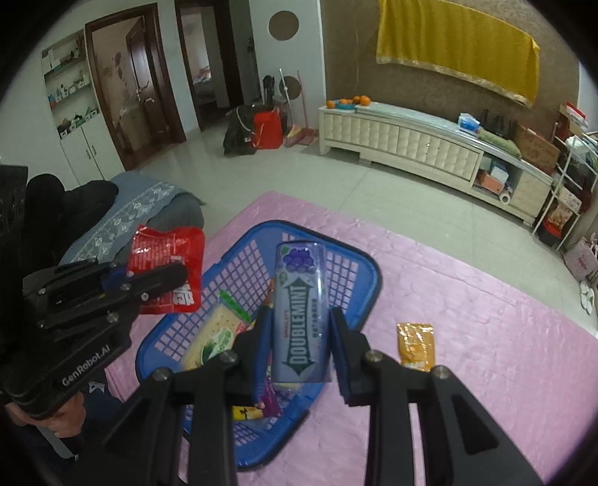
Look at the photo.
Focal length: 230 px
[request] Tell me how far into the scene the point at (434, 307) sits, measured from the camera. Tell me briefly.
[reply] About 32.7 cm.
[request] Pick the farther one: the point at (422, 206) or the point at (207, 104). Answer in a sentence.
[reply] The point at (207, 104) is the more distant one.
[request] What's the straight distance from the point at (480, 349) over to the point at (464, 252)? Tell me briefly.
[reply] Just about 86.1 cm.
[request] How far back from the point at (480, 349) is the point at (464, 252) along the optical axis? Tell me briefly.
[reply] 66.5 cm behind.
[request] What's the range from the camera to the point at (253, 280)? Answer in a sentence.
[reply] I'd estimate 32.4 cm.
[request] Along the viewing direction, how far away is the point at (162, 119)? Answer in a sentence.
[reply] The point at (162, 119) sits about 218.0 cm away.
